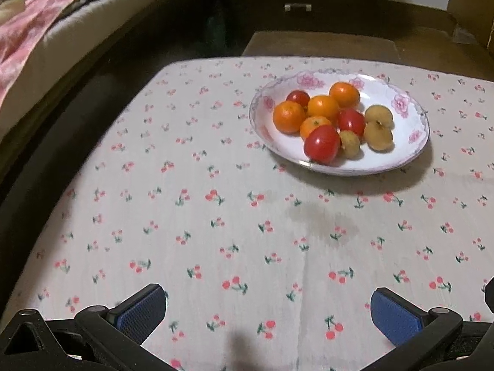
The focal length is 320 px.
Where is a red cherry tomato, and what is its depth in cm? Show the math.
Position in the image: (322, 144)
Opposite edges: (307, 137), (338, 149)
Size in pixels = √((338 - 307)² + (149 - 137)²) = 33 px
Physical size ≈ 3.0 cm
Depth = focal length × physical size / size in pixels = 320 × 3.0 / 33 = 29.1 cm
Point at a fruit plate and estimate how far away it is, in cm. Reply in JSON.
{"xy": [410, 133], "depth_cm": 30.3}
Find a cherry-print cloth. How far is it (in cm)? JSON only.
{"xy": [270, 256], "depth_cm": 24.9}
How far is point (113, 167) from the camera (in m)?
0.32
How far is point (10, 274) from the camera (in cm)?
23.3
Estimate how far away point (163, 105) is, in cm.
39.0
